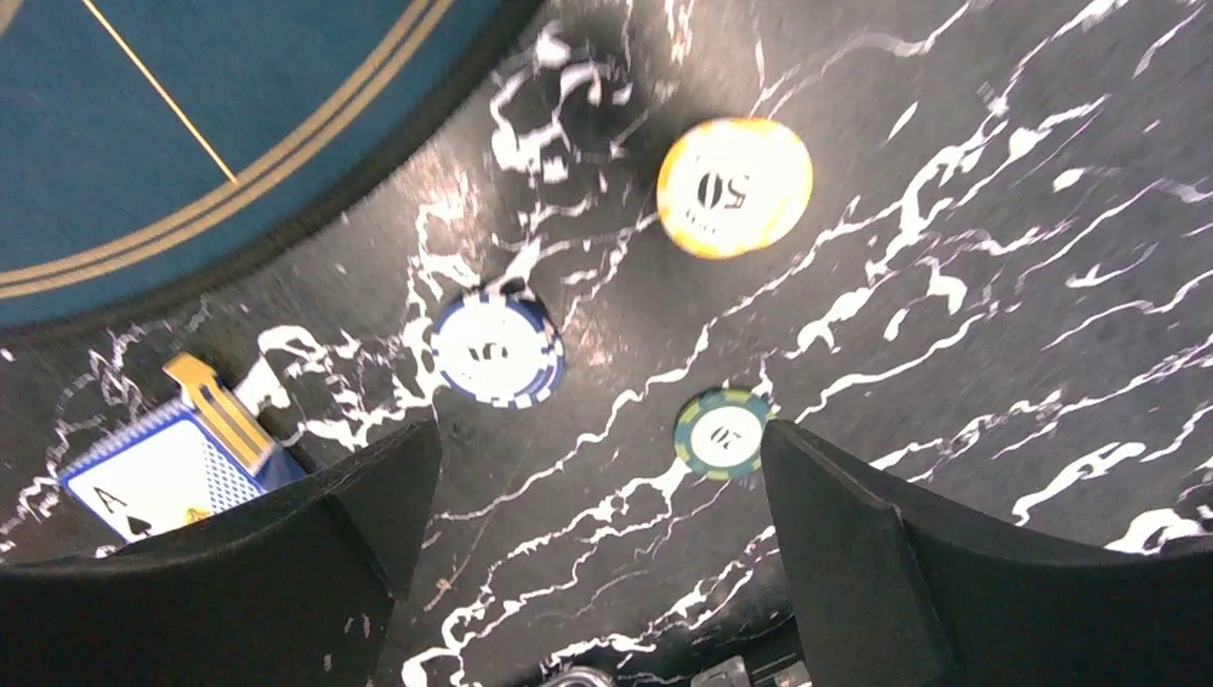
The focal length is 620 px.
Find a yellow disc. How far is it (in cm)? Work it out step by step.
Location: (734, 179)
Edges: (657, 188), (810, 188)
Span in the image = 810 - 657 = 153 px
Actual span ≈ 4.8 cm
Distance = focal length · actual span / span in the image = 620 · 4.8 / 153 = 19.5 cm
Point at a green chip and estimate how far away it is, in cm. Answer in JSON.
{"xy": [725, 414], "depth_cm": 23.1}
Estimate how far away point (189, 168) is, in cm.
18.8
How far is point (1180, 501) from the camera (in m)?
0.257
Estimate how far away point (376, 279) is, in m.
0.209
